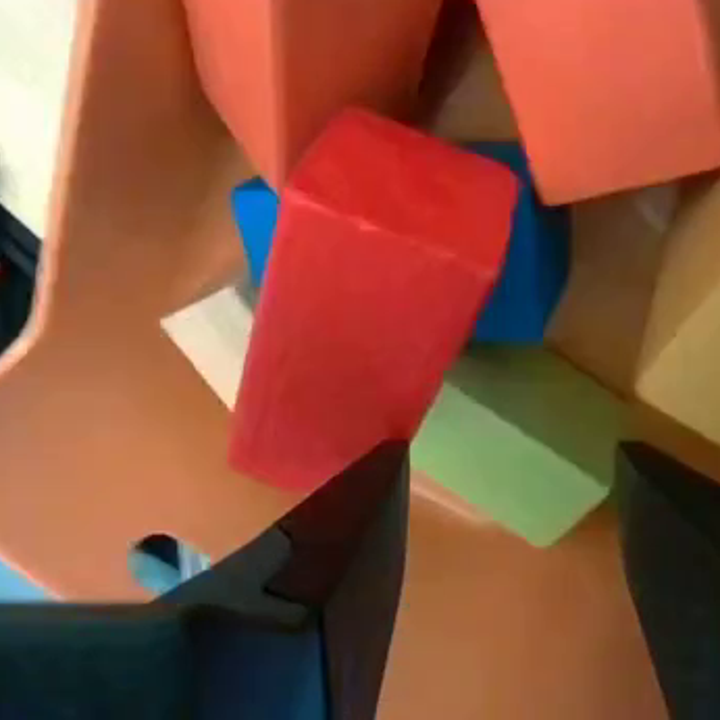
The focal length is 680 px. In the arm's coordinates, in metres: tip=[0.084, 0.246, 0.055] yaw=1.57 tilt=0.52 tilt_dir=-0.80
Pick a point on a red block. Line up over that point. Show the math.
Red block: at (386, 263)
Going straight down, the gripper lands at: (590, 281)
Gap right in the image ≈ -0.020 m
Gap up in the image ≈ 0.034 m
Image right, in the arm's axes = (cos(yaw), sin(yaw)) = (cos(1.57), sin(1.57)) = (0.001, 1.000)
Image up, in the arm's axes = (-sin(yaw), cos(yaw)) = (-1.000, 0.001)
Move = gap right × image right + gap up × image up = -0.020 × (0.001, 1.000) + 0.034 × (-1.000, 0.001) = (-0.034, -0.020) m
Target = tip + move = (0.084, 0.246) + (-0.034, -0.020) = (0.050, 0.226) m
Distance to move = √((-0.034)² + (-0.020)²) = 0.039 m
Lined up before the move (within 0.02 m)? 0.039 ≥ 0.02, so no
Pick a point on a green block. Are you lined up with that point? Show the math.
Green block: at (523, 421)
Going straight down, the gripper lands at: (590, 281)
Gap right in the image ≈ -0.004 m
Gap up in the image ≈ -0.013 m
Image right, in the arm's axes = (cos(yaw), sin(yaw)) = (cos(1.57), sin(1.57)) = (0.001, 1.000)
Image up, in the arm's axes = (-sin(yaw), cos(yaw)) = (-1.000, 0.001)
Move = gap right × image right + gap up × image up = -0.004 × (0.001, 1.000) + (-0.013) × (-1.000, 0.001) = (0.013, -0.004) m
Target = tip + move = (0.084, 0.246) + (0.013, -0.004) = (0.097, 0.242) m
Distance to move = √(0.013² + (-0.004)²) = 0.014 m
Lined up (within 0.02 m)? 0.014 < 0.02, so yes
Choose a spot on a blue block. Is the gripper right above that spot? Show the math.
Blue block: at (529, 290)
Going straight down, the gripper lands at: (590, 281)
Gap right in the image ≈ -0.007 m
Gap up in the image ≈ 0.014 m
Image right, in the arm's axes = (cos(yaw), sin(yaw)) = (cos(1.57), sin(1.57)) = (0.001, 1.000)
Image up, in the arm's axes = (-sin(yaw), cos(yaw)) = (-1.000, 0.001)
Move = gap right × image right + gap up × image up = -0.007 × (0.001, 1.000) + 0.014 × (-1.000, 0.001) = (-0.014, -0.007) m
Target = tip + move = (0.084, 0.246) + (-0.014, -0.007) = (0.070, 0.239) m
Distance to move = √((-0.014)² + (-0.007)²) = 0.016 m
Lined up (within 0.02 m)? 0.016 < 0.02, so yes
